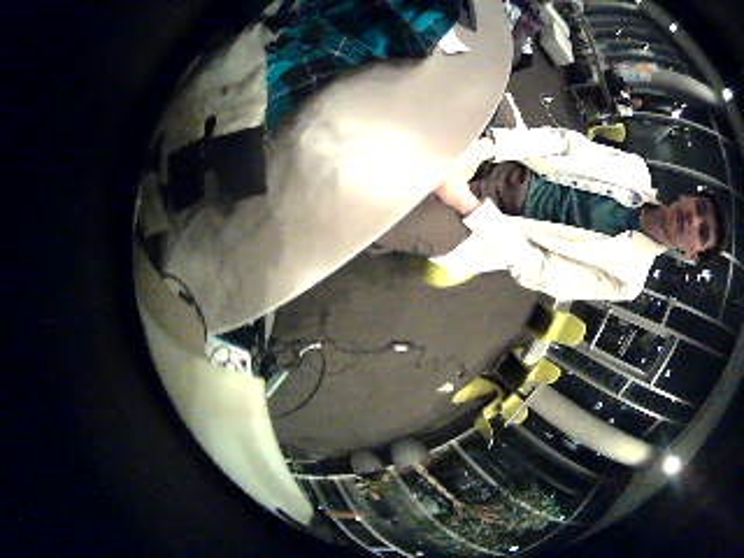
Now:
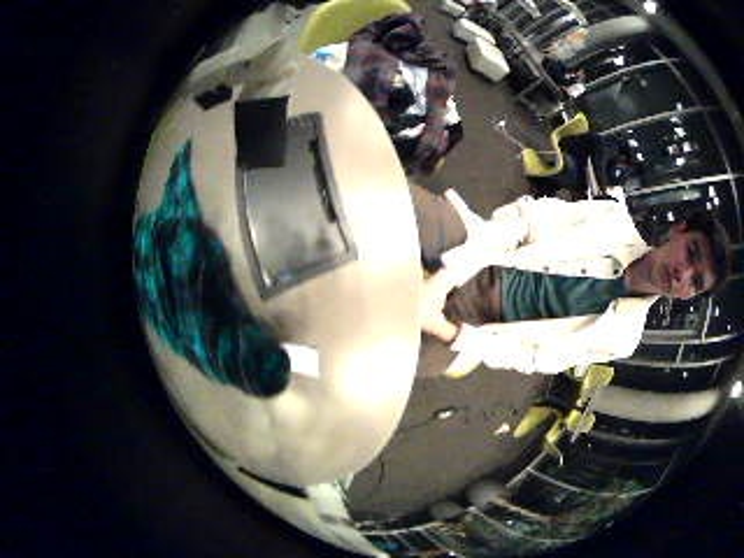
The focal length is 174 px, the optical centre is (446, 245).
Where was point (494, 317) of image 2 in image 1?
[513, 212]
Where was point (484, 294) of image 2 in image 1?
[510, 189]
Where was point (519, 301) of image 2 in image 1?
[542, 204]
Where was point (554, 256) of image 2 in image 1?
[588, 172]
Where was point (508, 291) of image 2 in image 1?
[532, 194]
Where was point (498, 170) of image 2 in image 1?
hidden
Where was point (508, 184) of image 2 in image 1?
hidden
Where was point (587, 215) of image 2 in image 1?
[617, 154]
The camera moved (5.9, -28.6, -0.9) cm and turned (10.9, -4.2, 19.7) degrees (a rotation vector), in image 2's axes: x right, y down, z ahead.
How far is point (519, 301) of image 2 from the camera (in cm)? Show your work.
In image 1: (542, 204)
Lens distortion: too large to triangulate
Depth ≈ 47.8 cm
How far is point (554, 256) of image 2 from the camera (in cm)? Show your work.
In image 1: (588, 172)
Lens distortion: too large to triangulate
Depth ≈ 39.6 cm
